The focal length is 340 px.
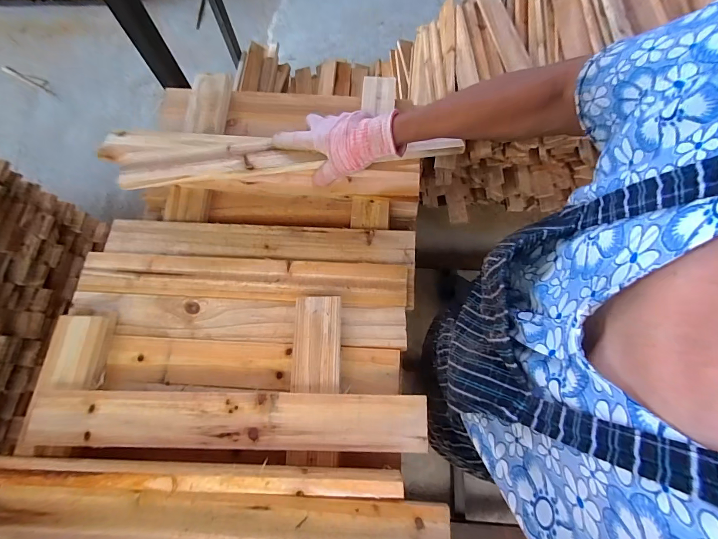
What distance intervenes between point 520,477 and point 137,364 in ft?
1.588

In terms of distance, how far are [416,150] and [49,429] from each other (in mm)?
591

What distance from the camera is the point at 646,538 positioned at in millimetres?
171

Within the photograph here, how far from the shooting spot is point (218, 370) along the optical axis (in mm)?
473

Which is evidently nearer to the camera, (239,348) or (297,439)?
(297,439)

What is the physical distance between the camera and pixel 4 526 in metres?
0.367

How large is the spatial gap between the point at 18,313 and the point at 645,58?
4.423ft

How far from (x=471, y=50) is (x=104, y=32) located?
1.975m

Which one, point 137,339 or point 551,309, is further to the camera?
point 137,339

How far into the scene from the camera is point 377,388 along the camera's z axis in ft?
1.503

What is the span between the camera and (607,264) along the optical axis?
0.224 metres

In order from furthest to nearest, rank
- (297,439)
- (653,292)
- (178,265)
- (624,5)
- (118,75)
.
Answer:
(118,75)
(624,5)
(178,265)
(297,439)
(653,292)

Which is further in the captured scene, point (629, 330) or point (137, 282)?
point (137, 282)

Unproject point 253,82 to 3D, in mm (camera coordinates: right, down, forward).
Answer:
(-388, -689, 1265)

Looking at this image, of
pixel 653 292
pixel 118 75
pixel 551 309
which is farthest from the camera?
pixel 118 75

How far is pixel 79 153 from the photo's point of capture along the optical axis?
5.541ft

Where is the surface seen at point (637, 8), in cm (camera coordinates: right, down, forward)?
(66.9, -62.6, 82.5)

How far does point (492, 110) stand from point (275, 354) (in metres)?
0.418

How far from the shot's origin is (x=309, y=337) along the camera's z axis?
45.7cm

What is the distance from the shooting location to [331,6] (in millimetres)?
1763

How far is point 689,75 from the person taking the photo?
0.213 metres

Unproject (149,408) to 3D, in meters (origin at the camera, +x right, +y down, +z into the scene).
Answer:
(-0.256, 0.169, 0.418)

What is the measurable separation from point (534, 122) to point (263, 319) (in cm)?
42.9
